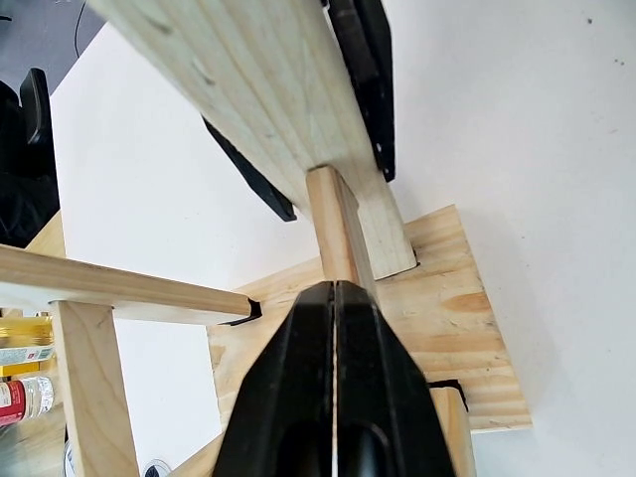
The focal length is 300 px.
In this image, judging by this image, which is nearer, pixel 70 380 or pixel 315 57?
pixel 315 57

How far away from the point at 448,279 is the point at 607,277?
8.7 centimetres

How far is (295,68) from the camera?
0.083 m

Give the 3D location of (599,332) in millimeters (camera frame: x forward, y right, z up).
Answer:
(171, 154, -40)

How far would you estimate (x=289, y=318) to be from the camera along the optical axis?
0.243ft

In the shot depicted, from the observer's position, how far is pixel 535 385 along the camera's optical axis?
17.9 cm

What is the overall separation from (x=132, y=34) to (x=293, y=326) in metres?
0.079

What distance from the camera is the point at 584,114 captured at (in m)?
0.187

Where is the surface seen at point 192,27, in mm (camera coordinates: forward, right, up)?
(72, -32, 56)

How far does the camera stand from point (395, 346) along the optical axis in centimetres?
6.7

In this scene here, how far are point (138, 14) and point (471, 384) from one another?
21.6 cm

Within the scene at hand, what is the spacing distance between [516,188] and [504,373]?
0.117m

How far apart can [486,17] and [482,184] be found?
4.88 inches

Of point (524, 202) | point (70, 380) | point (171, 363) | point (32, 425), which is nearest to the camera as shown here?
point (70, 380)

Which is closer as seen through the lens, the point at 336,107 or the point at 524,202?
the point at 336,107

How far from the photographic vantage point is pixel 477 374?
0.596 ft

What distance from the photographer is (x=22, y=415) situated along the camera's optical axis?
439 millimetres

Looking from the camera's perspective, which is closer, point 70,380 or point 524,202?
point 70,380

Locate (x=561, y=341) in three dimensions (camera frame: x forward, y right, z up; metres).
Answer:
(0.177, 0.137, -0.046)

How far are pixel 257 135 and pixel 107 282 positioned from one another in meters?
0.108

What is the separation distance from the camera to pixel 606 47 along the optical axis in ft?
0.602

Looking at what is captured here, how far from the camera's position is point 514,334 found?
186mm

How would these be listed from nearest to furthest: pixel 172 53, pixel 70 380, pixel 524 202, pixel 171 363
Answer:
pixel 172 53
pixel 70 380
pixel 524 202
pixel 171 363
